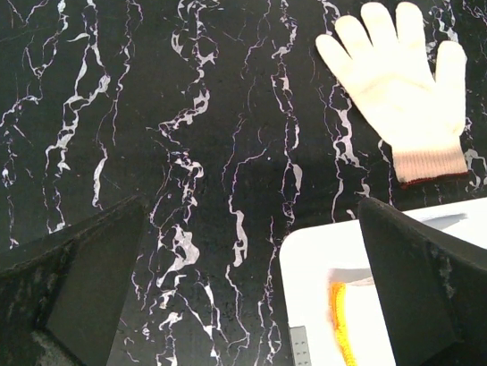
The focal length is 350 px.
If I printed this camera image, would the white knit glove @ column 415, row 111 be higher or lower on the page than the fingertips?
The white knit glove @ column 415, row 111 is higher in the camera image.
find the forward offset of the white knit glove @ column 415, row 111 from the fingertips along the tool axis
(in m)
Still 0.189 m.
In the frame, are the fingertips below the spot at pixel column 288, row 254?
No.
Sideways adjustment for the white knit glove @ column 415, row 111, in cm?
16.5 cm to the right.
